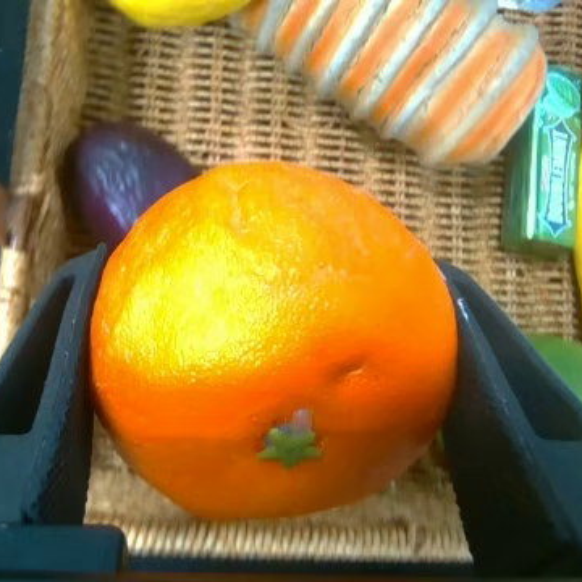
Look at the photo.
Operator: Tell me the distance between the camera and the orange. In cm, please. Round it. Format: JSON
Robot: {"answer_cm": 8}
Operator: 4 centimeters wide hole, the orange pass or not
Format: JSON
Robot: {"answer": false}
